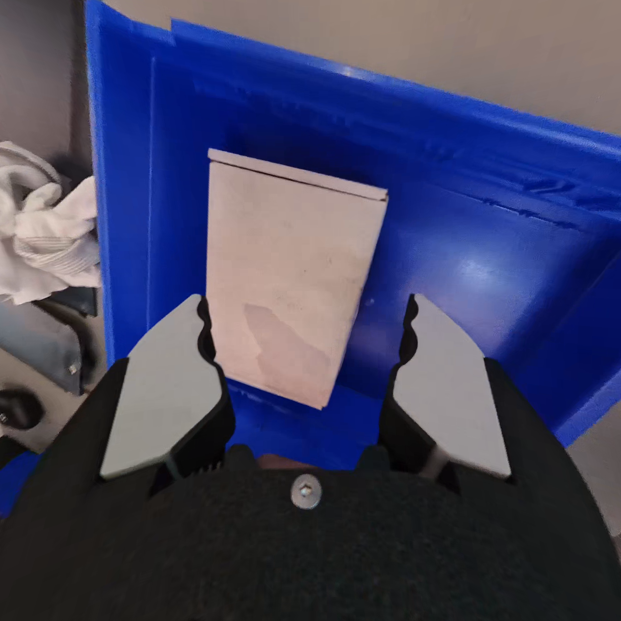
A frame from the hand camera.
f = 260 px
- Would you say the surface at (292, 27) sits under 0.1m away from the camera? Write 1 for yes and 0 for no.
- 0
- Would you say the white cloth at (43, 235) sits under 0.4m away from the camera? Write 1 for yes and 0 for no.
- 1
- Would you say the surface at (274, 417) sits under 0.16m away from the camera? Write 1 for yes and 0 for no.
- 0
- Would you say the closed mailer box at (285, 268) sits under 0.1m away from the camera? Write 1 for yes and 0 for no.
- 0
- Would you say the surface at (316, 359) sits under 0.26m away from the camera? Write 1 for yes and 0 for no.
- 1
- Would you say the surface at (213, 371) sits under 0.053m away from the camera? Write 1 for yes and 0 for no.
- 0
